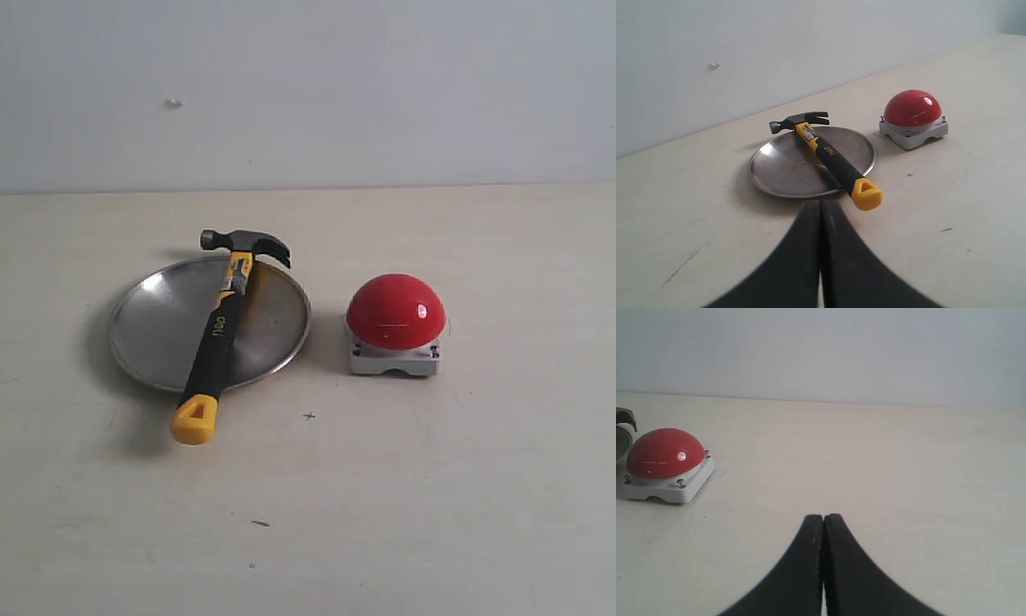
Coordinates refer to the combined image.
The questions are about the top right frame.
Prompt: Where along the depth axis is the hammer @ <831, 159>, counting from the camera? Answer in a sentence.
Response: That's 43.3 cm.

Prompt: What distance separates pixel <806, 196> from the camera? Answer in a sentence.
Response: It's 42.9 cm away.

Prompt: Which object has the greater depth, pixel <851, 265> or the plate @ <782, 170>? Answer in a sentence.
Response: That's the plate @ <782, 170>.

